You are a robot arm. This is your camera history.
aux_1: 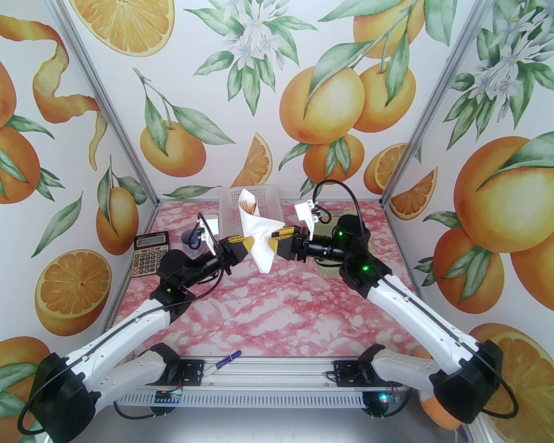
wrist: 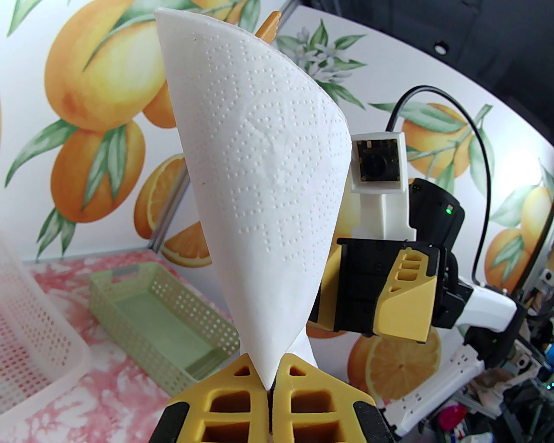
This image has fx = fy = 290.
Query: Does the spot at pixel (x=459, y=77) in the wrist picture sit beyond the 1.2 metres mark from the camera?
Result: Nope
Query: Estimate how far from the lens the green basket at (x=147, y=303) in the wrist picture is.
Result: 0.610 metres
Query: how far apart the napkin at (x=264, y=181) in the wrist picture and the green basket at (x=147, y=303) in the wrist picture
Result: 0.643 metres
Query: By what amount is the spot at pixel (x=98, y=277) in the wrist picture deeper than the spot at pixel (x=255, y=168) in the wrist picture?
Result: 0.416 metres
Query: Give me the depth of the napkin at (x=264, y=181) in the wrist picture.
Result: 0.064 metres
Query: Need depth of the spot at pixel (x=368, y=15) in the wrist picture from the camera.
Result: 2.850 metres
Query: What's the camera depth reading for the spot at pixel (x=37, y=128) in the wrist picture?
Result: 0.373 metres
